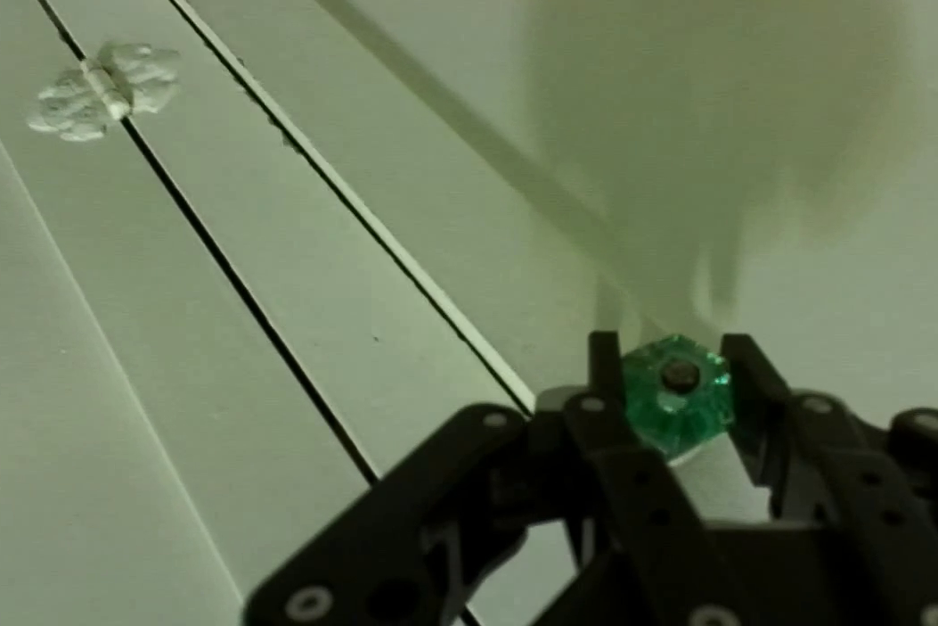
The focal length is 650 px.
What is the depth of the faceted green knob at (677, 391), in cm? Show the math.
Physical size ≈ 2.7 cm
Edges: (654, 341), (701, 444)
Size in the image = √((701 − 654)² + (444 − 341)²) = 113 px
Distance from the camera = focal length × physical size ÷ size in the image = 650 × 2.7 ÷ 113 = 15.5 cm
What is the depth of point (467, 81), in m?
0.28
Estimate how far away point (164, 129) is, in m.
0.27
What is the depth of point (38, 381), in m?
0.22
